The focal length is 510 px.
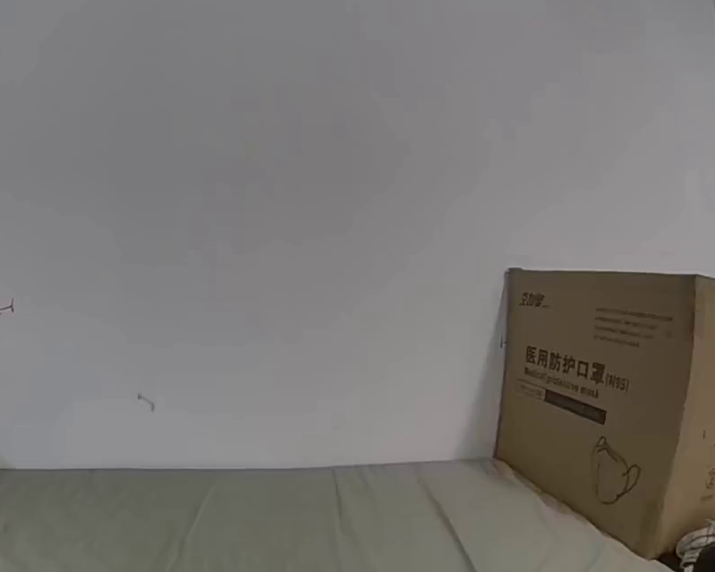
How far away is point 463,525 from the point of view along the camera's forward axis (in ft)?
2.971

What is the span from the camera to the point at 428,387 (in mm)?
1292

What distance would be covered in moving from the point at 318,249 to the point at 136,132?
492mm

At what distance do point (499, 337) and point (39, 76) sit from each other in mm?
1311

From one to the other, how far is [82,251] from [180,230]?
0.739 ft

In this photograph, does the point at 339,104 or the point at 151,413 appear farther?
the point at 339,104

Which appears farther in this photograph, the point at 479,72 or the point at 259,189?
the point at 479,72

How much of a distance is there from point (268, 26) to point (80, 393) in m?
0.993

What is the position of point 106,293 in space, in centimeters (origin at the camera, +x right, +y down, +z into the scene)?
(-54.6, 0.6, 102.6)

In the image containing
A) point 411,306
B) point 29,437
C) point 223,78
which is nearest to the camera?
point 29,437

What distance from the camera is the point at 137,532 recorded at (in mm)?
736

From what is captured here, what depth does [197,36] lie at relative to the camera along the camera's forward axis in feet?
3.611

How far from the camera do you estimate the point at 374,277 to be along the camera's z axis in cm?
124.0

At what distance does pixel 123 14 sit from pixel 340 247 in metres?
0.762

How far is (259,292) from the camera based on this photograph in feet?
3.756

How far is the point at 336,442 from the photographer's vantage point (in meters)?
1.207

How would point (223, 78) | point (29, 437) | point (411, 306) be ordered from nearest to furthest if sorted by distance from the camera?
point (29, 437) → point (223, 78) → point (411, 306)

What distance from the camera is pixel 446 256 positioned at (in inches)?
51.40

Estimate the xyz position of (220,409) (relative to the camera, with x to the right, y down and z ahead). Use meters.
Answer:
(-0.307, 0.282, 1.111)

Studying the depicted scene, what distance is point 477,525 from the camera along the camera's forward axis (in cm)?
91.0

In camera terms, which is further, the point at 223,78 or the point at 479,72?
the point at 479,72

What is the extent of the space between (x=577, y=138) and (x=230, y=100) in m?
0.990

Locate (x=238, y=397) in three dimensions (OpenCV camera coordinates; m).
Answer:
(-0.267, 0.256, 1.126)
